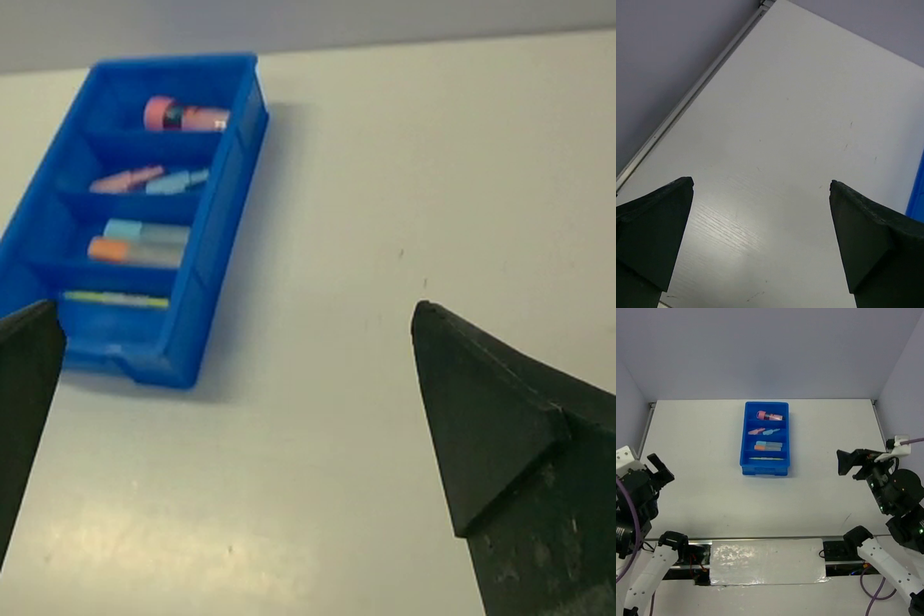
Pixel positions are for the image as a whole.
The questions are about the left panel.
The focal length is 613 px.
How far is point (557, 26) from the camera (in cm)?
67.7
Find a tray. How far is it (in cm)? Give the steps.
Pixel: (222, 243)
Edges: (35, 176), (235, 232)
Size in pixels = √((235 - 35)² + (232 - 176)²) = 208 px
True size ≈ 20.4 cm
Distance from the camera = focal length · true size / size in pixels = 613 · 20.4 / 208 = 60.1 cm
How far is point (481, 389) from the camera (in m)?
0.10
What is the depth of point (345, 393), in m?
0.48
